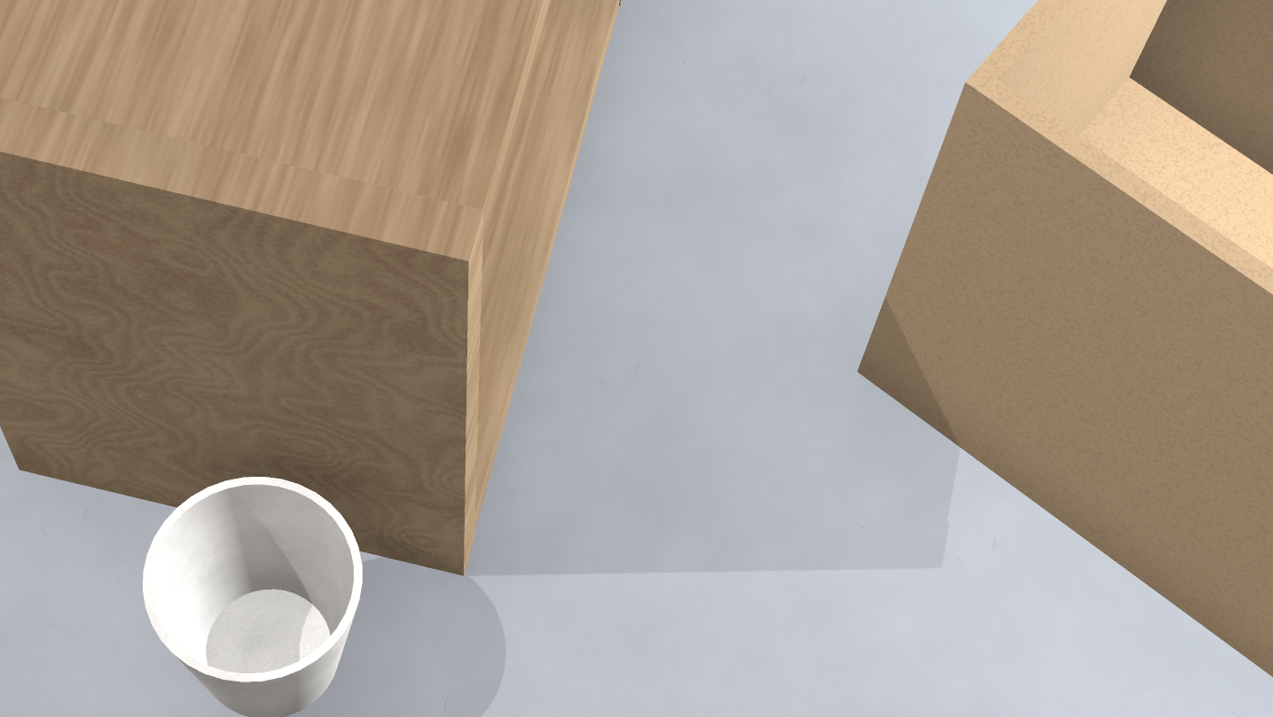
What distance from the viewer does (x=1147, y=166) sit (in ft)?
3.255

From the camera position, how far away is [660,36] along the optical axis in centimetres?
100.6

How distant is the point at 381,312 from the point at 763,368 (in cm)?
27.2

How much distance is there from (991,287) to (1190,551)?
135 millimetres

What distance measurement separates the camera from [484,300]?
92.5 cm

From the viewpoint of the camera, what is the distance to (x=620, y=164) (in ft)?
3.205

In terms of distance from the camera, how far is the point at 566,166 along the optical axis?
0.955 m

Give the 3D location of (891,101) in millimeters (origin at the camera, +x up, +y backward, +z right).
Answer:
(111, -1000, 111)

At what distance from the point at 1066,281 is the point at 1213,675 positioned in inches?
7.83

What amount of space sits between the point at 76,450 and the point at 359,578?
0.446 ft

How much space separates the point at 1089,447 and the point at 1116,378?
5.4 cm

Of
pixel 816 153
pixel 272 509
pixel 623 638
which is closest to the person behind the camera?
pixel 272 509

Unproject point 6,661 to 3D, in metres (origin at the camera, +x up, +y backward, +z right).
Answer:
(-0.114, -0.865, -0.236)

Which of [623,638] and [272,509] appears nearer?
[272,509]

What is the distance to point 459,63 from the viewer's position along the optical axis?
68.8cm

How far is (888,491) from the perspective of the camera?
0.921m

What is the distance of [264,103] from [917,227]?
261 mm

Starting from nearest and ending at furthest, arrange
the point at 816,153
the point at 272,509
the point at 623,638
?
the point at 272,509 → the point at 623,638 → the point at 816,153

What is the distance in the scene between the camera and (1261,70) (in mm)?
951

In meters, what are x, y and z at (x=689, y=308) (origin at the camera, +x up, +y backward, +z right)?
(0.021, -0.950, 0.022)

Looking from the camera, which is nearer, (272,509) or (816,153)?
(272,509)

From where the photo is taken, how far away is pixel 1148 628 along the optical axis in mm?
904
